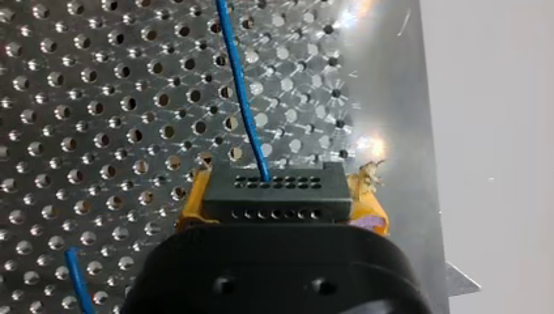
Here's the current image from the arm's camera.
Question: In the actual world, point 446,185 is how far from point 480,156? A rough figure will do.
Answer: Approximately 3 centimeters.

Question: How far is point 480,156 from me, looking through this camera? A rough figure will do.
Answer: Approximately 28 centimeters.

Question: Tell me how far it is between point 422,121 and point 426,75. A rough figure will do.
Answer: Approximately 3 centimeters.

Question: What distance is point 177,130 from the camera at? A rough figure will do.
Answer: Approximately 25 centimeters.

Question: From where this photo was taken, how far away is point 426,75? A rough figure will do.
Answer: Approximately 26 centimeters.

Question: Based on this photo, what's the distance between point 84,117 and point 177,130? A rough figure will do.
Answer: Approximately 6 centimeters.

